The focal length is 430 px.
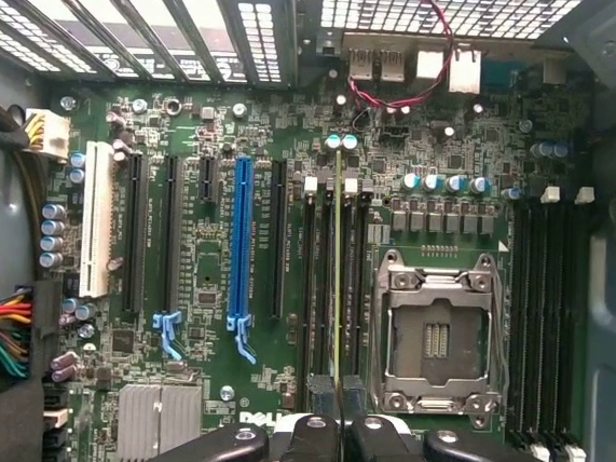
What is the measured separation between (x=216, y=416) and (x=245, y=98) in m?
0.187

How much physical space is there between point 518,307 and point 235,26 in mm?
214

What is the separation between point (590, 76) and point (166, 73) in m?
0.250

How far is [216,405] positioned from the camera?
0.249 m

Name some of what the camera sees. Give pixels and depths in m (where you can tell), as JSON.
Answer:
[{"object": "CPU socket", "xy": [432, 335], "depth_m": 0.248}, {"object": "ram", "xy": [337, 263]}]

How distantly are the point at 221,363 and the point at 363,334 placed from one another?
0.276ft

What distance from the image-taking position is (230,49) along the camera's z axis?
20.1 cm

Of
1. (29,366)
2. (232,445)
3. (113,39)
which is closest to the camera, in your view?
(232,445)

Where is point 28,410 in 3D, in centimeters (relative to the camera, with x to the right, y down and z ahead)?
(-13.9, 8.9, 21.2)

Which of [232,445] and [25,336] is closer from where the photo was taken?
[232,445]

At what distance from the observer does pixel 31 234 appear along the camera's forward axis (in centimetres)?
24.6

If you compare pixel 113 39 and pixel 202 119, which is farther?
pixel 202 119

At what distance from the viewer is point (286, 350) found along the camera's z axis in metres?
0.250

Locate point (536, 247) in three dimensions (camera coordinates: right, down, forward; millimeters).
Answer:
(136, 10, 248)

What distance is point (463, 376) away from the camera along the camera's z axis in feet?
0.813

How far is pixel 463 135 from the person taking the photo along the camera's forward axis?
9.91 inches

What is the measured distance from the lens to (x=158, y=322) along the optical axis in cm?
23.4

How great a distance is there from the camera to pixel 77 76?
0.794 feet
